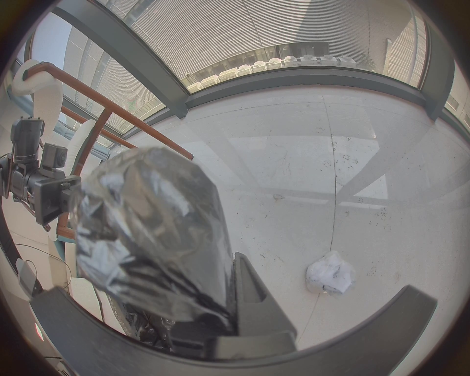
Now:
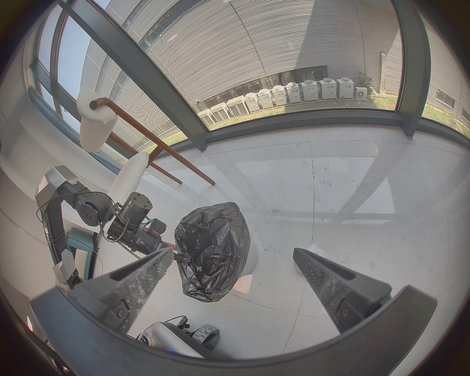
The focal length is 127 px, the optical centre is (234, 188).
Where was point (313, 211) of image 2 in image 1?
[335, 199]
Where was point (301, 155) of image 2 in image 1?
[314, 118]
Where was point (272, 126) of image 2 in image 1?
[272, 83]
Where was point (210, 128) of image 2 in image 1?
[192, 91]
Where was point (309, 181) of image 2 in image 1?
[328, 154]
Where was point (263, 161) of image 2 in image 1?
[259, 125]
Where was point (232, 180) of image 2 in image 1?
[216, 152]
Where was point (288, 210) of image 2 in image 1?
[298, 197]
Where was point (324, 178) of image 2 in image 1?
[348, 153]
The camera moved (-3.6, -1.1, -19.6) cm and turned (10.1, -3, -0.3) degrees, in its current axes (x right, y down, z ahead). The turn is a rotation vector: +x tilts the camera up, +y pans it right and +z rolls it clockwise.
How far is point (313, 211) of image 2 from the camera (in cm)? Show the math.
In image 1: (335, 199)
Lens distortion: too large to triangulate
Estimated depth ≈ 45.4 cm
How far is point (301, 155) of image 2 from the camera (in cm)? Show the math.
In image 1: (314, 118)
Lens distortion: too large to triangulate
Estimated depth ≈ 58.7 cm
